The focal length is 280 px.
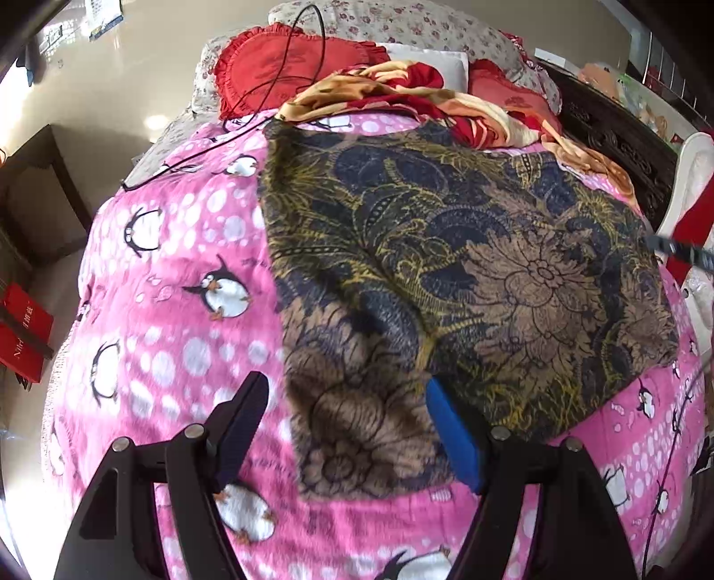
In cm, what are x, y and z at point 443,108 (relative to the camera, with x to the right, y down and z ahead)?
(13.1, -26.4, 27.9)

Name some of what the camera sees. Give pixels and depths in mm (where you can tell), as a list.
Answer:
- crumpled red-and-orange blanket (424, 98): 256 mm
- patterned garment (446, 268): 169 mm
- black cable (286, 67)
- pink penguin blanket (170, 312): 158 mm

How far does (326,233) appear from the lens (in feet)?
0.555

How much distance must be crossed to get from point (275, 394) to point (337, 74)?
39.8 cm

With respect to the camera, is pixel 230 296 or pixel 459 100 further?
pixel 459 100

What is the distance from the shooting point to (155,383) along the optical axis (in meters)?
0.133

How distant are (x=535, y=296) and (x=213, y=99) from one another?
0.882 meters

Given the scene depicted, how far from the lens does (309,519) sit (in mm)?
115

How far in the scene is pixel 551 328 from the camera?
151 millimetres

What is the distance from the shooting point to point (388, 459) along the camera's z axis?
0.415 feet

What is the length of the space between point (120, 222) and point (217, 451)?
0.877ft

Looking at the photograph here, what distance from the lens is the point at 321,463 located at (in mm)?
114

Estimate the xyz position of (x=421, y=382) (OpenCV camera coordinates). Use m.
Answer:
(0.041, 0.042, 0.140)

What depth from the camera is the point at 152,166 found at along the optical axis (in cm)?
38.8

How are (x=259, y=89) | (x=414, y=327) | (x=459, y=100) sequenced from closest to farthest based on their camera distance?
(x=414, y=327)
(x=459, y=100)
(x=259, y=89)

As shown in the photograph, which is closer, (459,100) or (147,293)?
(147,293)

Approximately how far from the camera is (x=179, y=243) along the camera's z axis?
19.4 cm

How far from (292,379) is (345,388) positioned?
2.7cm
